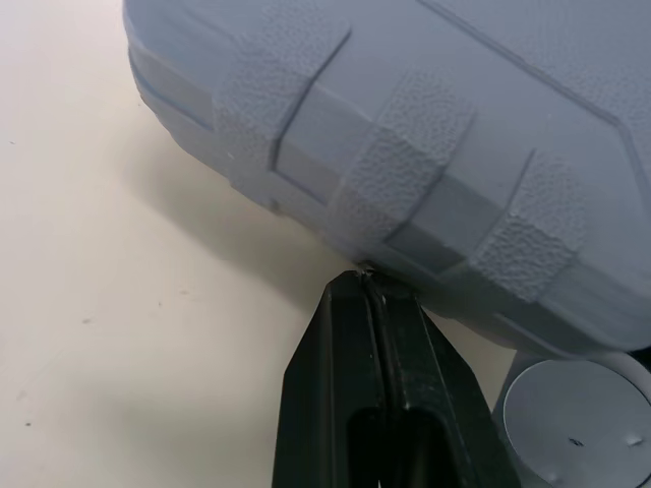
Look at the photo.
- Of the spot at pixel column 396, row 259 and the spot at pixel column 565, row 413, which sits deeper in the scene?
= spot at pixel column 565, row 413
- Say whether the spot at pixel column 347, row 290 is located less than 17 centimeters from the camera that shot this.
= Yes.
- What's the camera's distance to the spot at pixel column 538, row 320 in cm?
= 6.3
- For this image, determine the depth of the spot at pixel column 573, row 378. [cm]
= 18.2
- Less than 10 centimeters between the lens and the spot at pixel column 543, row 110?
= Yes.
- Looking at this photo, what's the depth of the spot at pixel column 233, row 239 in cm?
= 10.0
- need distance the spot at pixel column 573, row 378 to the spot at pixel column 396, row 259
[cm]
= 16.1
